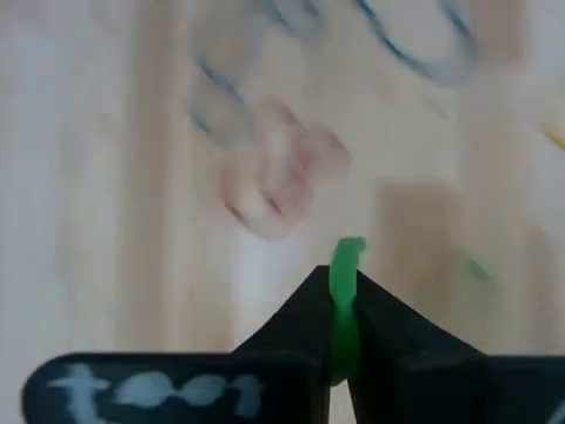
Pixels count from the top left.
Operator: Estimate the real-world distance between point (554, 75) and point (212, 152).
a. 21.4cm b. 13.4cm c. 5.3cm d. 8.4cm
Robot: a
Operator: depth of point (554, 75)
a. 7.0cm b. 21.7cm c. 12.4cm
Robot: b
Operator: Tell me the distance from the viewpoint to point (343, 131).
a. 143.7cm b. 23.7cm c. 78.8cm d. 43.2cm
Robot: b
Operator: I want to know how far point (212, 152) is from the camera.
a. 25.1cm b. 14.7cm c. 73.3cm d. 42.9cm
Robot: a
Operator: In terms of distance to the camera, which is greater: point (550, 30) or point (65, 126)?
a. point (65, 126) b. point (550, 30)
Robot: a
